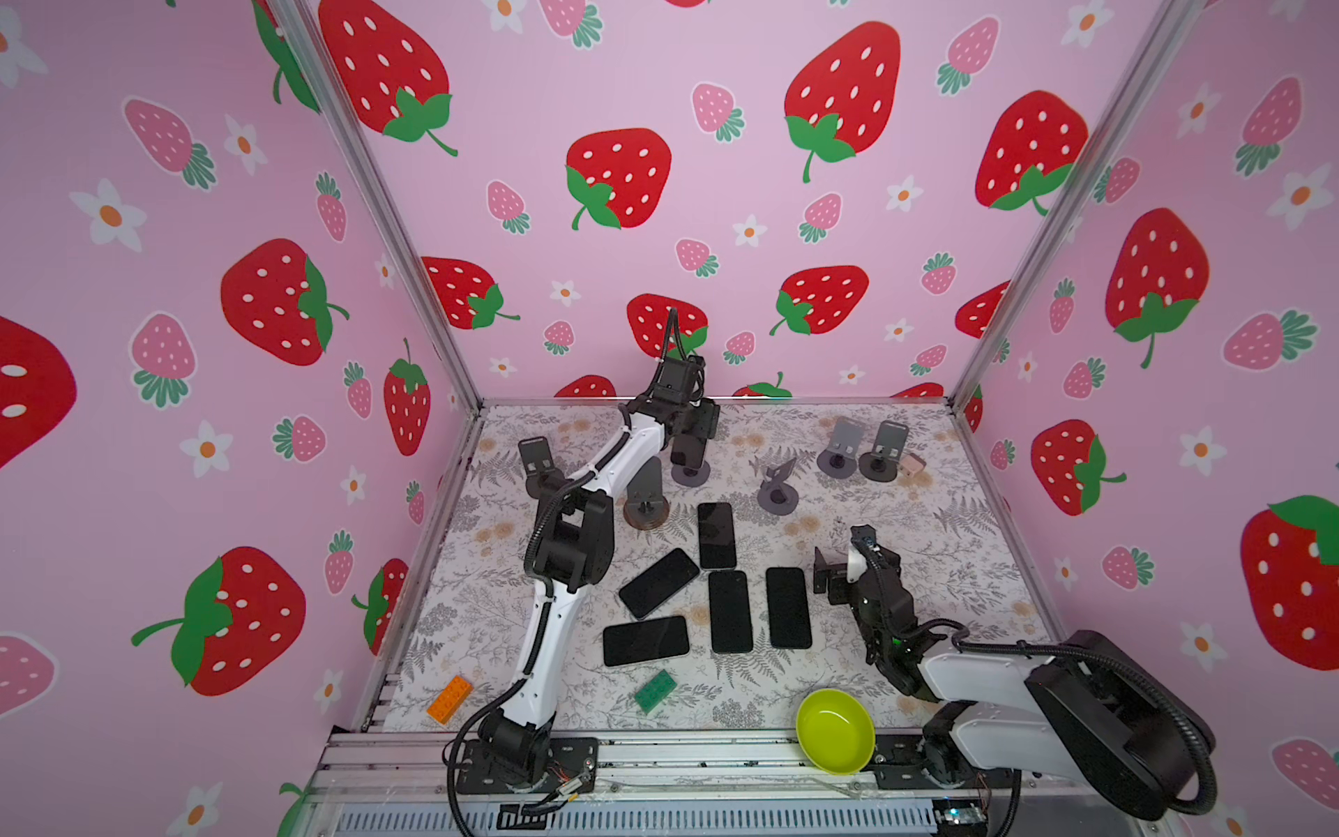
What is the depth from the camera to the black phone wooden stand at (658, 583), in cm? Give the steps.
Opposite edges: (626, 607), (689, 559)
Real size ≈ 14.2 cm
Apparent size = √((689 − 626)² + (607 − 559)²) = 79 px
Focal length ≈ 510 px
Depth = focal length × real size / apparent size = 510 × 14.2 / 79 = 91.7 cm
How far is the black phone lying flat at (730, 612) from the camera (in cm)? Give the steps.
Opposite edges: (728, 571), (733, 653)
Real size ≈ 14.2 cm
Apparent size = √((733 − 728)² + (653 − 571)²) = 82 px
Depth = focal length × real size / apparent size = 510 × 14.2 / 82 = 88.3 cm
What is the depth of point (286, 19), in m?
0.68
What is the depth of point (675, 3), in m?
0.71
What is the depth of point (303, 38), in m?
0.70
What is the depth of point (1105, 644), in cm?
48.1
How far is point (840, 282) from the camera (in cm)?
104.4
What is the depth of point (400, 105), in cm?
79.0
